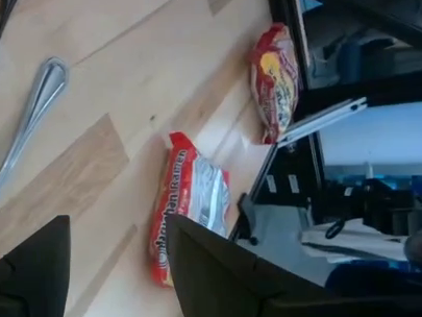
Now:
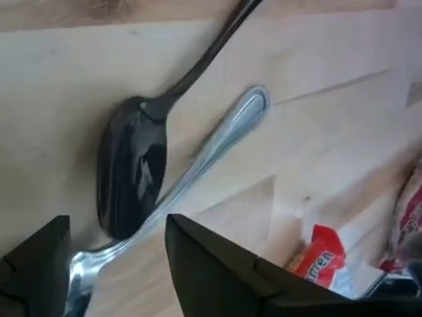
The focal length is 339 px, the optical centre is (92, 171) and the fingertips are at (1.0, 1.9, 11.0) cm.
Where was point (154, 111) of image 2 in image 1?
out of view
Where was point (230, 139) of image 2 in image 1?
[43, 105]
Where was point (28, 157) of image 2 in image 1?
out of view
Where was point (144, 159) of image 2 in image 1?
out of view
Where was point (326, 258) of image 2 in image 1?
[182, 155]
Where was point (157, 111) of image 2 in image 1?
out of view
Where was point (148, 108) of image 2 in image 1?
out of view
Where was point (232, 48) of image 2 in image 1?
[11, 42]
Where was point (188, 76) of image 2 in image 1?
out of view
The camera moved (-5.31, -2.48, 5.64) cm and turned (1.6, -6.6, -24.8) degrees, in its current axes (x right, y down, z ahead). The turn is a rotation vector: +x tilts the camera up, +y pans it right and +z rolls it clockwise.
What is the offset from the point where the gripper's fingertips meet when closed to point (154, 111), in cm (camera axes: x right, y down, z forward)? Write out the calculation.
Same point in image 1: out of view, so can't triangulate
Depth: about 12.1 cm
Right of the camera = (x - centre x) * depth / focal length = (154 - 92) * 12.1 / 339 = 2.2 cm
Down from the camera = (y - centre y) * depth / focal length = (111 - 171) * 12.1 / 339 = -2.1 cm
From the fingertips = (right, down, depth) - fingertips = (2.2, -2.1, 12.1) - (1.0, 1.9, 11.0) = (1.2, -4.0, 1.1) cm
Is that point where the fingertips would close? no
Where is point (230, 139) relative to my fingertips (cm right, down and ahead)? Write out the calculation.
Same point in image 1: (43, 105)
Lens distortion: small
Without the rotation = (43, 105) rotated by (-1.6, 6.6, 24.8) degrees = (111, 109)
Shift in x = 111 - 230 = -119 px
Pixels from centre = 111 - 92 = 19 px
Depth = (focal length * move right - pixels from centre * move ahead) / shift = (339 * (-5.31) - 19 * 5.64) / (-119) = (-1800.09 - 107.16) / (-119) = -1907.25 / (-119) = 16.0 cm
Right of the camera = (x - centre x) * depth / focal length = (230 - 92) * 16.0 / 339 = 6.5 cm
Down from the camera = (y - centre y) * depth / focal length = (139 - 171) * 16.0 / 339 = -1.5 cm
From the fingertips = (right, down, depth) - fingertips = (6.5, -1.5, 16.0) - (1.0, 1.9, 11.0) = (5.5, -3.4, 5.0) cm
Is that point where the fingertips would close? no
